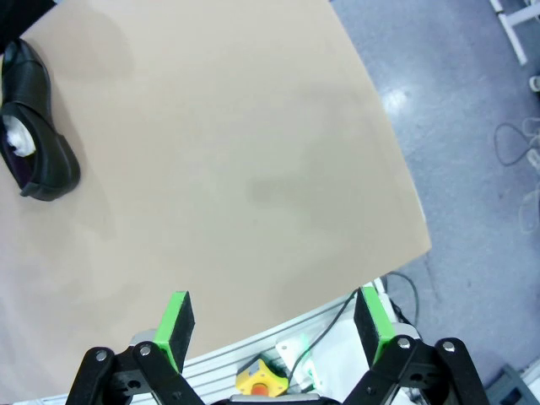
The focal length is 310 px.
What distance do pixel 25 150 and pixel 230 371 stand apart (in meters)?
0.557

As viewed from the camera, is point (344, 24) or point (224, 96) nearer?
point (224, 96)

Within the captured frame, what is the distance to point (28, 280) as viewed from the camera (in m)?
0.389

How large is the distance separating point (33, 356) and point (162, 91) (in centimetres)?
54.8

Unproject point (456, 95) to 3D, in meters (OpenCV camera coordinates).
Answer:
(0.908, -0.554, 1.233)

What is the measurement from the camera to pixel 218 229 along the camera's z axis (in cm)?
38.9

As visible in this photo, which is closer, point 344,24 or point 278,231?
point 278,231

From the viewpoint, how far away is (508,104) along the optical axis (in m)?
1.249

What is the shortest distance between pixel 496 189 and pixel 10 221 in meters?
1.897

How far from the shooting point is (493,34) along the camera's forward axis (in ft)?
3.892

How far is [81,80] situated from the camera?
341 mm

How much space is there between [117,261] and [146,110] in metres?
0.208

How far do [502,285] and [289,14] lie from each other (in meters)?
1.900

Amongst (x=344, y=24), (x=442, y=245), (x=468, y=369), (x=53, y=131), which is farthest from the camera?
(x=442, y=245)

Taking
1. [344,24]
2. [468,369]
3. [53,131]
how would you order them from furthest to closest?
[344,24] > [53,131] > [468,369]

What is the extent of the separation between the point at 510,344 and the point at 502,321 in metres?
0.329

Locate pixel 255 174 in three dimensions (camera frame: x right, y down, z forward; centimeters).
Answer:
(-1.8, -4.3, 37.8)

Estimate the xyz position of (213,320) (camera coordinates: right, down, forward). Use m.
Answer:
(-0.079, 0.157, 0.413)

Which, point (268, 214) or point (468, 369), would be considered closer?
point (468, 369)

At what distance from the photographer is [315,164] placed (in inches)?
14.94

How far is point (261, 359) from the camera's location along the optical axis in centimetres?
55.5

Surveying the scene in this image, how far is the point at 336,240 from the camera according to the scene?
40.0 cm

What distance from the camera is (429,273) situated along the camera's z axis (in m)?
1.381
